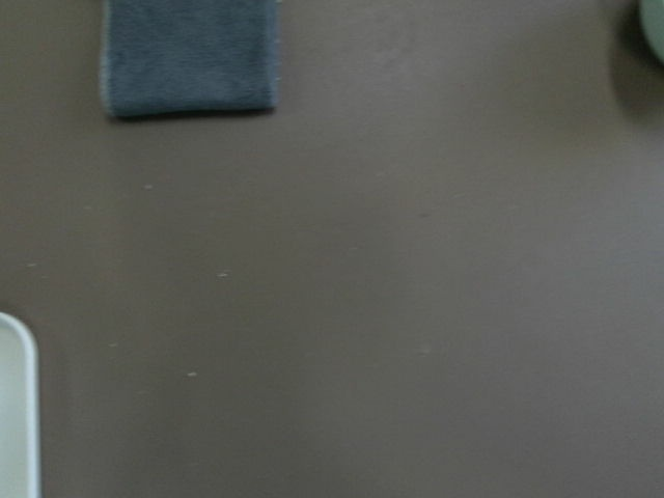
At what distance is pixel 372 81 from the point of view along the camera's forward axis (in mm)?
352

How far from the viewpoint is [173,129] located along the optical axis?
34.9 centimetres

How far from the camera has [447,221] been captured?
339 mm

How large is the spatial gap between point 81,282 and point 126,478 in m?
0.136

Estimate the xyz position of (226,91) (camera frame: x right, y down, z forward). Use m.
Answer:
(-0.076, -0.111, 0.342)

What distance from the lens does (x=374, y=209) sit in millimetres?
341

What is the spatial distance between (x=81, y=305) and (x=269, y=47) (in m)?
0.226

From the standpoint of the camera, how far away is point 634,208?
0.339 m

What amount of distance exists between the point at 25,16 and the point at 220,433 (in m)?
0.341

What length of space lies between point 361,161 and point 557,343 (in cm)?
18.5

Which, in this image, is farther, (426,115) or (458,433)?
(426,115)

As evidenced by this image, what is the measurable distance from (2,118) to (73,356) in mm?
183

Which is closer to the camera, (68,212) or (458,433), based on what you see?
(458,433)

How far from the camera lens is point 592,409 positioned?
0.322 m

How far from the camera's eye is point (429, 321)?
33.0 cm

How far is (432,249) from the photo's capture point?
0.336m

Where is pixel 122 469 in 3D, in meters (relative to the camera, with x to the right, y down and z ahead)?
(-0.141, 0.148, 0.320)

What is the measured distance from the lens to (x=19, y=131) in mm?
350

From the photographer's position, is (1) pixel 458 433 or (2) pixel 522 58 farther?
(2) pixel 522 58

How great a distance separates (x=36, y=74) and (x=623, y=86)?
0.433m

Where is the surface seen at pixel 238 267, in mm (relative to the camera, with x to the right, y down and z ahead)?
(-67, 14, 336)
